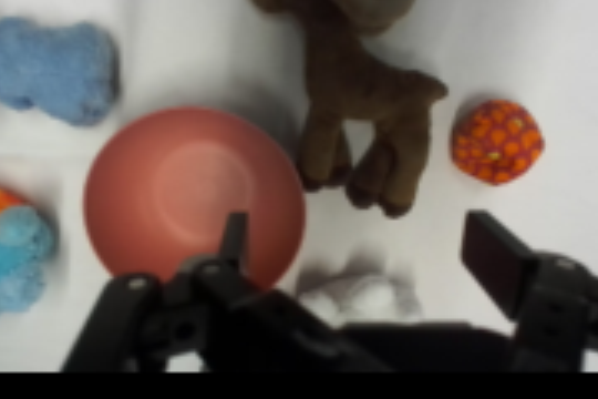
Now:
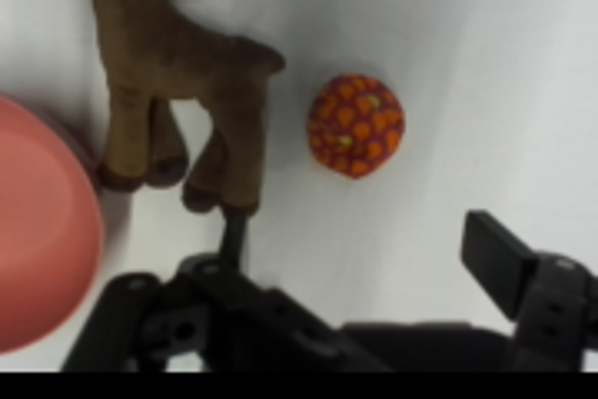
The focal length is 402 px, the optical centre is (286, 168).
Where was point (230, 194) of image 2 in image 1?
[394, 195]
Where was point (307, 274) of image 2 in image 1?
[437, 260]
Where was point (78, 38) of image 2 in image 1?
[276, 69]
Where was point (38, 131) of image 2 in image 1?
[243, 142]
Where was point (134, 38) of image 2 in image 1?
[344, 76]
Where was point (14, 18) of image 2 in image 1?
[230, 54]
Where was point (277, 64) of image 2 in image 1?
[442, 93]
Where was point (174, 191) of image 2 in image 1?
[340, 191]
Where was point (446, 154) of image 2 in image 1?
[564, 164]
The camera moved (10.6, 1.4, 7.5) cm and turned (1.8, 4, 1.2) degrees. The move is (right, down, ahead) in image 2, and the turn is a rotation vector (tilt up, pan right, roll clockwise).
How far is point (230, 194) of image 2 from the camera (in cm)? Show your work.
Match in image 1: (394, 195)
Lens distortion: small
Without the rotation = (394, 195) rotated by (-1.8, -4, -1.2) degrees = (365, 205)
Disparity in x = 365 - 230 = 135 px
Pixels from centre = 365 - 286 = 79 px
Depth = (focal length * move right - pixels from centre * move ahead) / disparity = (402 * 10.6 - 79 * 7.5) / 135 = (4261.2 - 592.5) / 135 = 3668.7 / 135 = 27.2 cm
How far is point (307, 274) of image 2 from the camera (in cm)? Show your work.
Match in image 1: (437, 260)
Lens distortion: small
Without the rotation = (437, 260) rotated by (-1.8, -4, -1.2) degrees = (409, 268)
Disparity in x = 409 - 307 = 102 px
Pixels from centre = 409 - 286 = 123 px
Depth = (focal length * move right - pixels from centre * move ahead) / disparity = (402 * 10.6 - 123 * 7.5) / 102 = (4261.2 - 922.5) / 102 = 3338.7 / 102 = 32.7 cm
